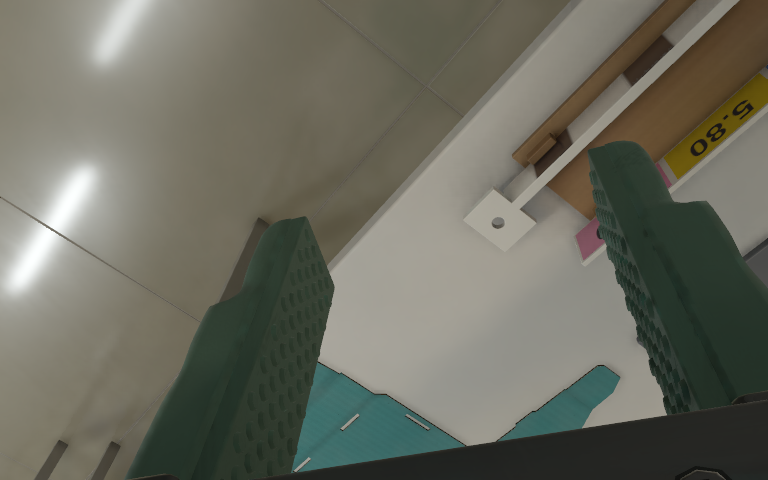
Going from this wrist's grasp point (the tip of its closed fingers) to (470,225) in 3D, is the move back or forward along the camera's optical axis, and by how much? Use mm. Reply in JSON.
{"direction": "forward", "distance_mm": 358}

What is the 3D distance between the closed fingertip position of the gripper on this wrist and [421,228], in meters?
0.404

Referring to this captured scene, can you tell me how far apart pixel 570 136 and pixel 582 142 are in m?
0.014

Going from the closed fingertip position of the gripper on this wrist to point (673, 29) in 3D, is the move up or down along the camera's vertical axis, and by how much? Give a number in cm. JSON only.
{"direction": "up", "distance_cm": 13.1}

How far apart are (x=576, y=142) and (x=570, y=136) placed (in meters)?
0.013

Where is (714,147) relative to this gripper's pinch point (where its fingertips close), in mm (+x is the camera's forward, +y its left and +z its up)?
(307, -201, 56)

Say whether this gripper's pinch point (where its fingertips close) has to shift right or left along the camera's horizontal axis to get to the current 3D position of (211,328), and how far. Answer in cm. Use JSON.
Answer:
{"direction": "left", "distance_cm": 4.5}

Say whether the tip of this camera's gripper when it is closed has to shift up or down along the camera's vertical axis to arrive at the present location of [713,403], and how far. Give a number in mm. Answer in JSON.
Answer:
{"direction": "down", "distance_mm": 22}

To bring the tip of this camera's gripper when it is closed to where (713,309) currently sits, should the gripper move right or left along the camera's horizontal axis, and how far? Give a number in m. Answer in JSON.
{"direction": "right", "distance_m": 0.027}

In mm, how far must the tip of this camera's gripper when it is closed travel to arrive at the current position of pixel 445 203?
393

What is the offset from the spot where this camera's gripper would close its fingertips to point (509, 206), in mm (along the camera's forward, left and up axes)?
(348, -74, 20)

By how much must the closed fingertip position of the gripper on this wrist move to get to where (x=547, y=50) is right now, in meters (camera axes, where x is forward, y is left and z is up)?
(0.325, -0.096, 0.125)

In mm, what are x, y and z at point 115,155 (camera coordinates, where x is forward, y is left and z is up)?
(1498, 572, 180)

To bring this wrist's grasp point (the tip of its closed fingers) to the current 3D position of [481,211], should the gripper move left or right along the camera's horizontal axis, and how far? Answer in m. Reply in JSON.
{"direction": "right", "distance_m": 0.055}

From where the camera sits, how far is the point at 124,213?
5.152 ft

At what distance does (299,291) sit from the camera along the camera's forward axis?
0.137 m

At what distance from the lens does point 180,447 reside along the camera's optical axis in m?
0.097

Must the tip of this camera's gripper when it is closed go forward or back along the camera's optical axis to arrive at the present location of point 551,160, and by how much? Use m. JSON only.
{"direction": "forward", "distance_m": 0.333}

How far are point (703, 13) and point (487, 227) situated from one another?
0.636ft

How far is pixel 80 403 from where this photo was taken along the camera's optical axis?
188.7cm
